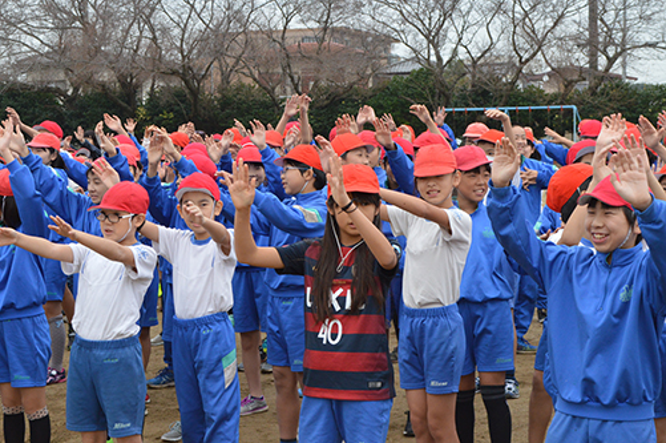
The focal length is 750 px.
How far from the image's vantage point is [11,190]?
518 cm

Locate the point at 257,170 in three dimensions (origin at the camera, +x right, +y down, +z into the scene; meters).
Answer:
(-0.63, -0.42, 6.30)

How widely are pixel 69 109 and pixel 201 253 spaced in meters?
20.5

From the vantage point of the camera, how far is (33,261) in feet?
17.2

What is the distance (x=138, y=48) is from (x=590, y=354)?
2114 centimetres

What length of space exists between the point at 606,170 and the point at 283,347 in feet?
9.55

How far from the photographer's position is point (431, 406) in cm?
426

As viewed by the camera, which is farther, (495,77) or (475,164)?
(495,77)

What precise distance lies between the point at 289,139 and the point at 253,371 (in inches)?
90.4

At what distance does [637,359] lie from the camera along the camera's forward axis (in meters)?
2.91

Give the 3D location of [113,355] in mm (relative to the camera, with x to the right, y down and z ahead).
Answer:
(-1256, 769, 4261)

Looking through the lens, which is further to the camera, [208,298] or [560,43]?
[560,43]

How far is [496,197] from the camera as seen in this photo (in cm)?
314

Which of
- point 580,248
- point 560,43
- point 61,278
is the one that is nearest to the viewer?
point 580,248

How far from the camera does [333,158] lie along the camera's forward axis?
340 cm

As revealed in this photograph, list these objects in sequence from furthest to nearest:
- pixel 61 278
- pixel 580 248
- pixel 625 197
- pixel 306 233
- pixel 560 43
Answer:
1. pixel 560 43
2. pixel 61 278
3. pixel 306 233
4. pixel 580 248
5. pixel 625 197

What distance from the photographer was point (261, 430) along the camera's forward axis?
20.3 feet

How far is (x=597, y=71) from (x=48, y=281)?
64.9 ft

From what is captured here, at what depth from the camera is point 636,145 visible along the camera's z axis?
2.76 meters

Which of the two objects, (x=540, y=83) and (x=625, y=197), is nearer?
(x=625, y=197)

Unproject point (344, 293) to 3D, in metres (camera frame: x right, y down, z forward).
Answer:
(0.06, 0.34, 3.57)

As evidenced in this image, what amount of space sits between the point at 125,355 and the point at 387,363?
1628mm

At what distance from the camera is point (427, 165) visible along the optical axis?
14.1 feet
